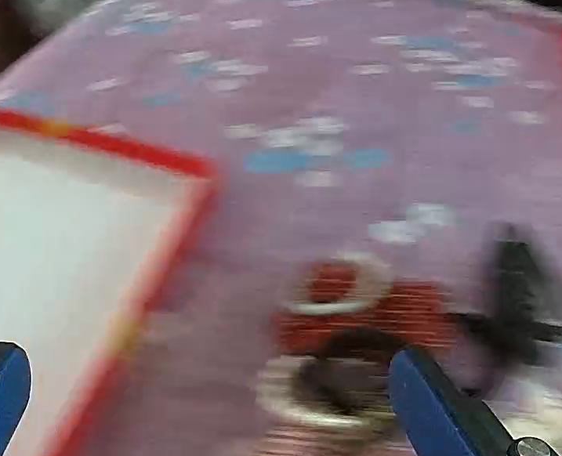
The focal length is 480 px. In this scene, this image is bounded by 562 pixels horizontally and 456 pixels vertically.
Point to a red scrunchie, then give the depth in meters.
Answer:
[375,308], 0.251 meters

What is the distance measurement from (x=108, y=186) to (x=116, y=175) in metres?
0.011

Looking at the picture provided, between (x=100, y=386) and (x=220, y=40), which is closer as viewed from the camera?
(x=100, y=386)

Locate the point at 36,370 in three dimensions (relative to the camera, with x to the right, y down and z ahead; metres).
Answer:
(-0.139, 0.085, 0.244)

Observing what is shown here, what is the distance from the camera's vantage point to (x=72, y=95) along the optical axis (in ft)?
1.366

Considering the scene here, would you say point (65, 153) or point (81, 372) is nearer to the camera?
point (81, 372)

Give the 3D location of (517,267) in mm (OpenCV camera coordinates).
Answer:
(150, 25, 277)

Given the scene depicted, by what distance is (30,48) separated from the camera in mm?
1629

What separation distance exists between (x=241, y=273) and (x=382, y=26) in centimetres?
36.4

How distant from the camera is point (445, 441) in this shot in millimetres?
84

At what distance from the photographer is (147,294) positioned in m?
0.272

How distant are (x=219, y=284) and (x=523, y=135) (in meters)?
0.306

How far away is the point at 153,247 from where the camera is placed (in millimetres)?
304

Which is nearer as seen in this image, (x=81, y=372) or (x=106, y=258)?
(x=81, y=372)

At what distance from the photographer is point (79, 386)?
9.56 inches

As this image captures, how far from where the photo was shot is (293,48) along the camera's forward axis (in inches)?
18.69

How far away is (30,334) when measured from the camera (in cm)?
25.7

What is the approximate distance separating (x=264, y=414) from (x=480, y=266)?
0.571ft
